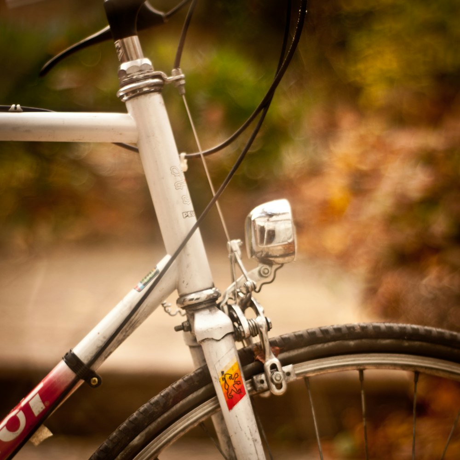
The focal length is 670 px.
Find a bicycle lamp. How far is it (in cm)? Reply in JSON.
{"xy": [271, 233], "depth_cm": 64.0}
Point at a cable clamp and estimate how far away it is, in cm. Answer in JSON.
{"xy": [82, 370], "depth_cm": 64.5}
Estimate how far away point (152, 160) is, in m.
0.651
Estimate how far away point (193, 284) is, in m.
0.649
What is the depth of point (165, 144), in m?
0.650
